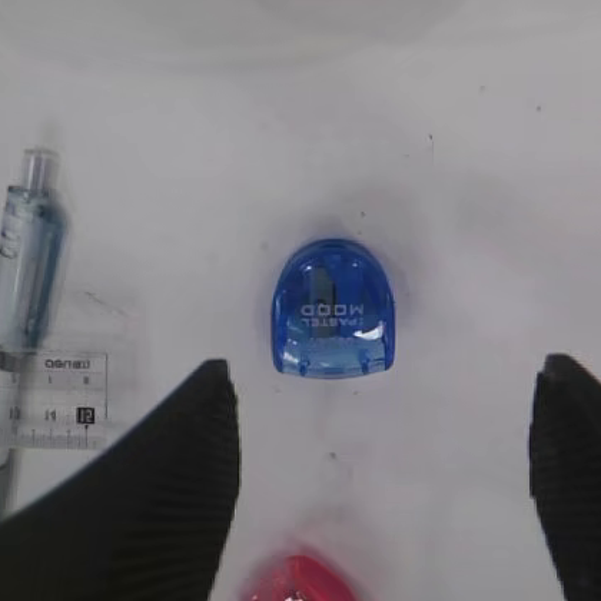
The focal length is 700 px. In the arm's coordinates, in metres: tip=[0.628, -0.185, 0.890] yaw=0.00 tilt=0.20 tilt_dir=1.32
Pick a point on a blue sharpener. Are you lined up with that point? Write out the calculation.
Blue sharpener: pixel (335, 311)
Spot straight below the gripper: (362, 248)
Gap right in the image ≈ -0.008 m
Gap up in the image ≈ -0.017 m
Image right, in the arm's axes = (cos(yaw), sin(yaw)) = (cos(0.00), sin(0.00)) = (1.000, 0.000)
Image up, in the arm's axes = (-sin(yaw), cos(yaw)) = (0.000, 1.000)
Move = gap right * image right + gap up * image up = -0.008 * (1.000, 0.000) + (-0.017) * (0.000, 1.000) = (-0.008, -0.017) m
Goal = tip + move = (0.628, -0.185) + (-0.008, -0.017) = (0.620, -0.202) m
Length of the move = sqrt((-0.008)^2 + (-0.017)^2) = 0.019 m
Lined up (within 0.02 m)? 0.019 < 0.02, so yes
